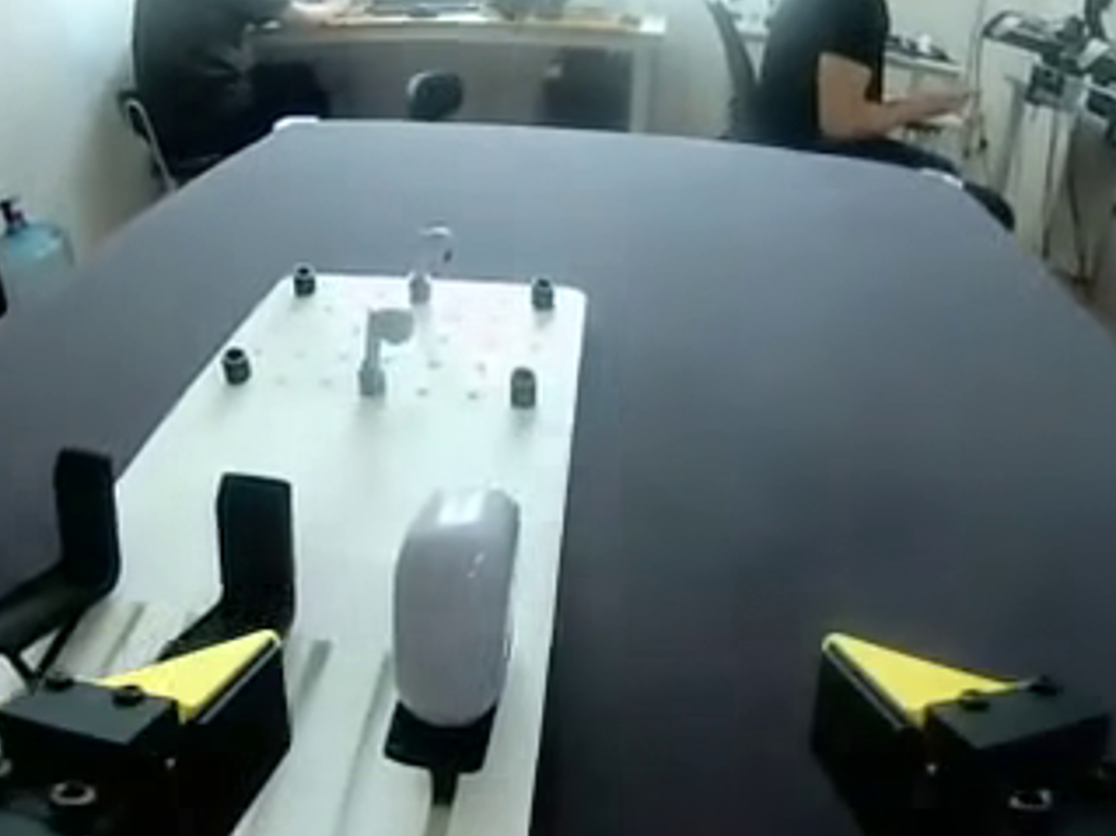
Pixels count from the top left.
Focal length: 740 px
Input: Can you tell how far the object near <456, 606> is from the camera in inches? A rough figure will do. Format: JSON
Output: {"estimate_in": 5}
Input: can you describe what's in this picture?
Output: a gripper with two black and yellow fingers is over a big dark table, with a white board on the left side. the board has black pegs, a couple of grey hook-like pieces, black upright brackets and a rounded pale grey object standing in a black holder. two people in dark clothes are sitting in the background near a desk and some equipment.
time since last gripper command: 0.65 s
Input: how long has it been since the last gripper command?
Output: 0.65 seconds
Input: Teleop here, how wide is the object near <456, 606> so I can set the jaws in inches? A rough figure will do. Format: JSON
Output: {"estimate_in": 1}
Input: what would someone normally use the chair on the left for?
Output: it's for sitting on, like when working at a desk.
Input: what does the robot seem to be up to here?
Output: it looks like it's lining up to grab or place the rounded grey object on the white board, though one frame can't say for sure.
